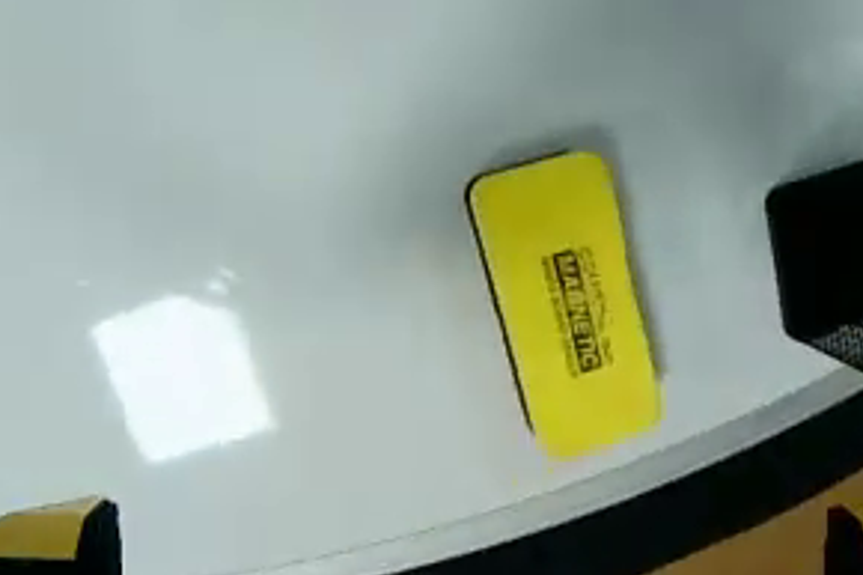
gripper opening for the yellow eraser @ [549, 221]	4.9 cm
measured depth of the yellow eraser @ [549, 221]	21.4 cm
